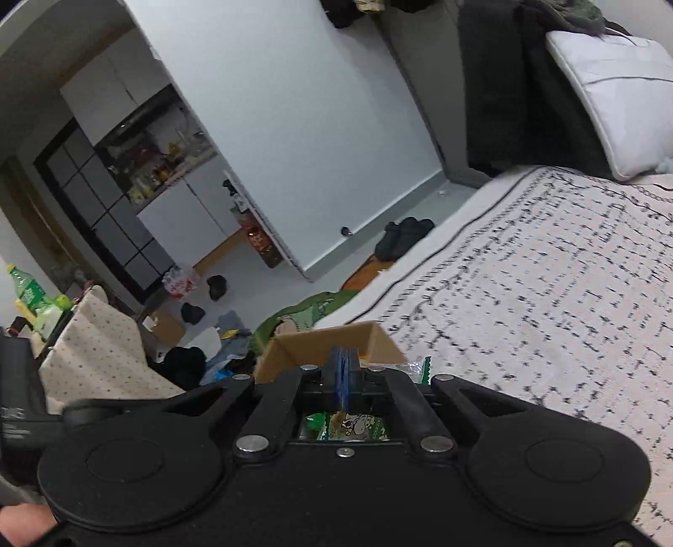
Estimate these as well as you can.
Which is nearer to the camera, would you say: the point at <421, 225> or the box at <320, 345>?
box at <320, 345>
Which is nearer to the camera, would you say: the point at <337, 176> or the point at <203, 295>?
point at <337, 176>
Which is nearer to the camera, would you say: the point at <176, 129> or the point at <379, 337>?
point at <379, 337>
